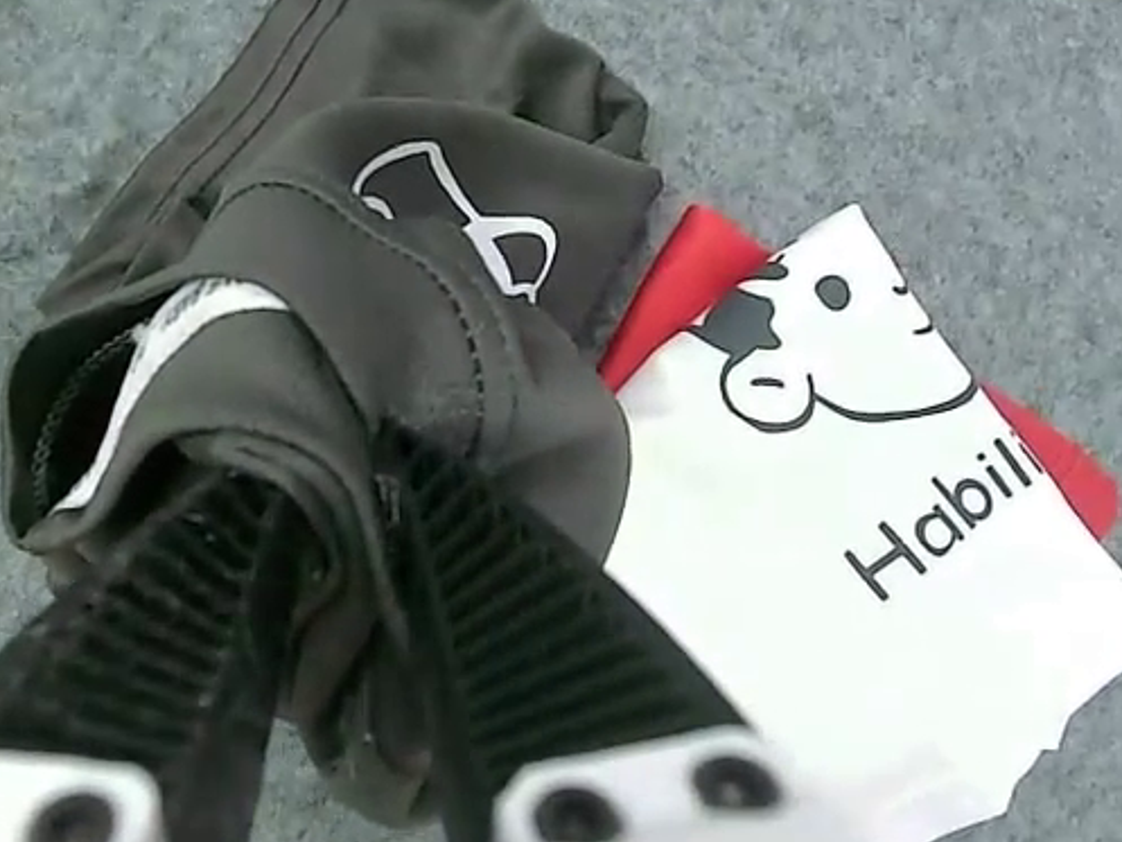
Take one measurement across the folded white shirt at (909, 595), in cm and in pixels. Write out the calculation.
True span ≈ 16.1 cm
Edge pixels: (684, 331), (1042, 751)
Span in the image = √((1042 - 684)² + (751 - 331)²) = 552 px
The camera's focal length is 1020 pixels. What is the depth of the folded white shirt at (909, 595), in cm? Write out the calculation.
Depth = focal length · true span / span in the image = 1020 · 16.1 / 552 = 29.8 cm
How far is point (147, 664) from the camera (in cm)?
9.2
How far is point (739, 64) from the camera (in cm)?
33.0
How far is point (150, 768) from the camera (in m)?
0.081
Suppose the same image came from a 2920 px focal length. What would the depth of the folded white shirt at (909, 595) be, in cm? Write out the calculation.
Depth = focal length · true span / span in the image = 2920 · 16.1 / 552 = 85.2 cm
